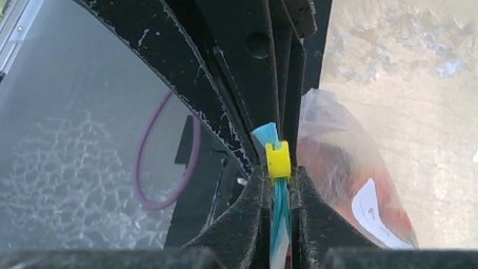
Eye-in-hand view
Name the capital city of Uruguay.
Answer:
Montevideo
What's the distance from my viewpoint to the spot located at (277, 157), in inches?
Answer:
5.7 inches
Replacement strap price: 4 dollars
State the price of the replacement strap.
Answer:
The replacement strap costs 4 dollars.
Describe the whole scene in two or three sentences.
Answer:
A dark gripper reaches in from the bottom of the view toward a small yellow piece and a light blue strip. Black, scuffed bars run down from the top, with a speckled grey surface and a thin purple loop on the left. On the right, a clear plastic bag with something reddish inside lies on a worn beige surface.
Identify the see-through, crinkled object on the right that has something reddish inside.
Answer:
It looks like a clear plastic bag.
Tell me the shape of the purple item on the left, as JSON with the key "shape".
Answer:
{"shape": "curved loop"}
